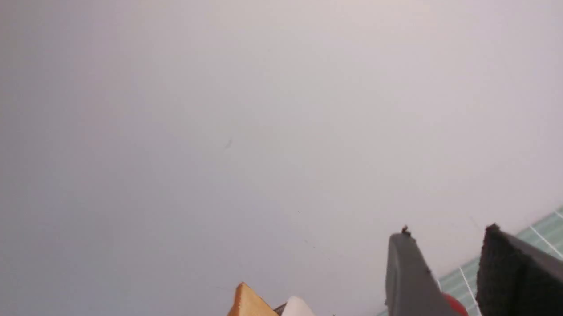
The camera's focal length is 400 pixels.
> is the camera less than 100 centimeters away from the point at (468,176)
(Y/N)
Y
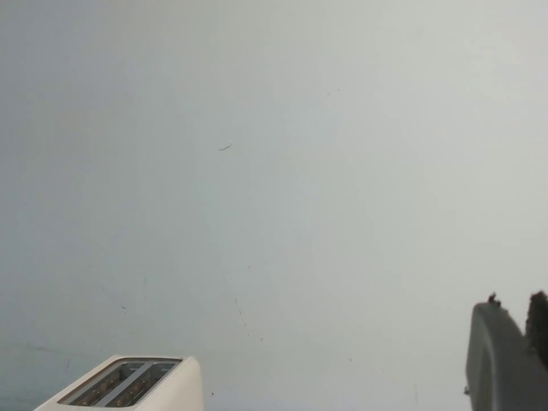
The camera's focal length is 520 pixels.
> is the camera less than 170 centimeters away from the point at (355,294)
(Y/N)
Y
